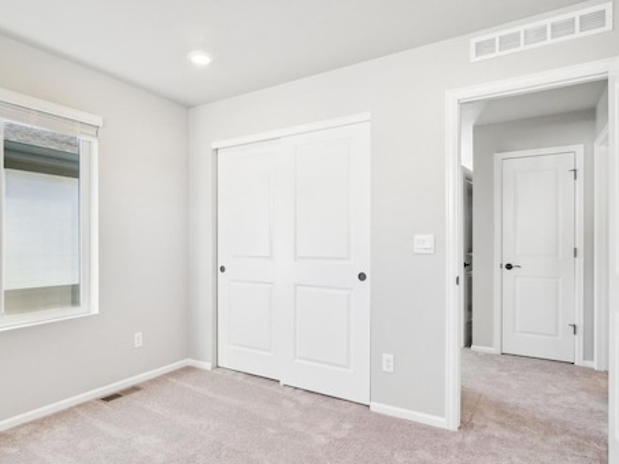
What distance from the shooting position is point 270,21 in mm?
2387

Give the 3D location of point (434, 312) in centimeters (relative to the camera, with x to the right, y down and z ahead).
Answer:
(80, 52, 263)

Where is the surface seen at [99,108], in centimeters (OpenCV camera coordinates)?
(-161, -94, 300)

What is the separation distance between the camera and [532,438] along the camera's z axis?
245 centimetres

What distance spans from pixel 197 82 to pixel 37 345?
2276mm

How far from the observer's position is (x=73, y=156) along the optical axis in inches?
115

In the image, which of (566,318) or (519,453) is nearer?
(519,453)

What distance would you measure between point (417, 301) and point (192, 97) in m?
2.55

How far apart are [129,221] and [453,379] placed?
2679 millimetres

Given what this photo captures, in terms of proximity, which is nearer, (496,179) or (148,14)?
(148,14)

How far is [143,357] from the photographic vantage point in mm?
3311

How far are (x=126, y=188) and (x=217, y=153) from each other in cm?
89

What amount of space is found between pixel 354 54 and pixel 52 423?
3.18 meters

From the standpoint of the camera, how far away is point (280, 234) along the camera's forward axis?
131 inches

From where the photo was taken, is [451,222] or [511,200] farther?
[511,200]

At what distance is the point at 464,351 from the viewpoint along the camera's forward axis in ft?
15.0

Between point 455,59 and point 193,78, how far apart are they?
1.89 m

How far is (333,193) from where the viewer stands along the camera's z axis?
3.10 m

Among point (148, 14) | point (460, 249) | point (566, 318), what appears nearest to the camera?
point (148, 14)

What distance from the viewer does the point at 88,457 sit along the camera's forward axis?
82.0 inches

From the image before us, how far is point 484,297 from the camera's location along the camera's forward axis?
458cm

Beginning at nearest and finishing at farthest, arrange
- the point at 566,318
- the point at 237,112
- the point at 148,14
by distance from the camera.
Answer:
the point at 148,14 → the point at 237,112 → the point at 566,318

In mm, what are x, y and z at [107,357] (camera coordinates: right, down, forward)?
(-1593, 993, 3019)
